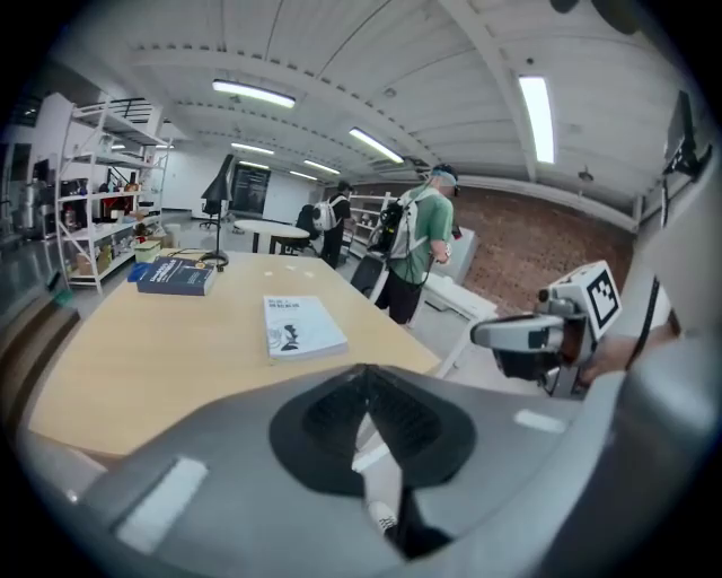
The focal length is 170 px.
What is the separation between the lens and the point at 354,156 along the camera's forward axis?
403.5 cm

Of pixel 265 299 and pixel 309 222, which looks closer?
pixel 265 299

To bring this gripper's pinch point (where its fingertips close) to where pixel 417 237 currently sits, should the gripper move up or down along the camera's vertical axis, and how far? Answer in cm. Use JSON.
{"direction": "up", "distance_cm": 32.4}

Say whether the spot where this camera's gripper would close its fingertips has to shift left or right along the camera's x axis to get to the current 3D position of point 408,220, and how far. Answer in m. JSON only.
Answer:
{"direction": "right", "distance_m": 0.267}

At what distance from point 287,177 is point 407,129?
15.504 feet

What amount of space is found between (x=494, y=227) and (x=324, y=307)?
335.1cm

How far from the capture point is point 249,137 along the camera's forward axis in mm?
3419

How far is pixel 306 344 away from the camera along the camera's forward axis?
0.375 m

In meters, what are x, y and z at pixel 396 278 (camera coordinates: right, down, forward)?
(0.218, -0.019, 1.099)

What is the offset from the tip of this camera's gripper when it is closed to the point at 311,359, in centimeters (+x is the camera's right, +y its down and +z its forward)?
(-12.5, 12.7, 25.3)

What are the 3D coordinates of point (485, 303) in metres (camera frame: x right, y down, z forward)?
(1.095, 0.197, 1.333)

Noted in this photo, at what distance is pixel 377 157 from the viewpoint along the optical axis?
12.260 feet

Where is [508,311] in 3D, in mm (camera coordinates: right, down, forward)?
(2423, 501, 2333)

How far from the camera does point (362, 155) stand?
3.844m

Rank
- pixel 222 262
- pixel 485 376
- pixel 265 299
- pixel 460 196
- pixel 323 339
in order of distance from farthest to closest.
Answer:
pixel 460 196, pixel 485 376, pixel 222 262, pixel 265 299, pixel 323 339

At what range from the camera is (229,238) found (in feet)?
11.302

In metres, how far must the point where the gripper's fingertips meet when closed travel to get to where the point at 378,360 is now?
0.343

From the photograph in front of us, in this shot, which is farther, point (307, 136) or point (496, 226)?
point (307, 136)

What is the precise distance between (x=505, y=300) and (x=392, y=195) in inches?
154.31

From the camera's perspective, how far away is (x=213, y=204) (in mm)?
3810

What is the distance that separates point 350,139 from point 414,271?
12.325ft

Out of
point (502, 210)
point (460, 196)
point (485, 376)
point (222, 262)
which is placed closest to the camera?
point (222, 262)

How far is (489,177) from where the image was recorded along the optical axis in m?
2.237

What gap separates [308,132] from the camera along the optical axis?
10.034 feet

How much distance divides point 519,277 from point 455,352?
7.147 ft

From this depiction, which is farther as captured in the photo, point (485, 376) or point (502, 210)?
point (502, 210)

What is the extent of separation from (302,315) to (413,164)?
164.53 inches
